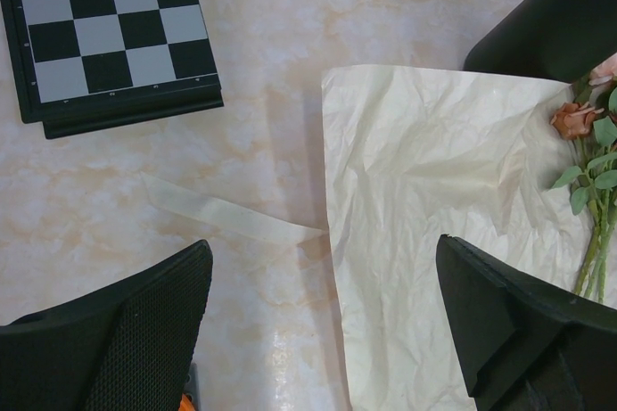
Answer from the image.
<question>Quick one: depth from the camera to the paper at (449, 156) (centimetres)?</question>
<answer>35.6 cm</answer>
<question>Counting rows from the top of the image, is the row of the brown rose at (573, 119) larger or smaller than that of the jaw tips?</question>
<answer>smaller</answer>
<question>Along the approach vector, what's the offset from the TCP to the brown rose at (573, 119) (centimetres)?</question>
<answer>24.9 cm</answer>
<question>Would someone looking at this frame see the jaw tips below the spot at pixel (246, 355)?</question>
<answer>no</answer>
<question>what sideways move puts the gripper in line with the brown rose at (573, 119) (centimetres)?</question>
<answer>26.3 cm to the right</answer>
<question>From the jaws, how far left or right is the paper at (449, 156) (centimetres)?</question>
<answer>11.1 cm to the right</answer>
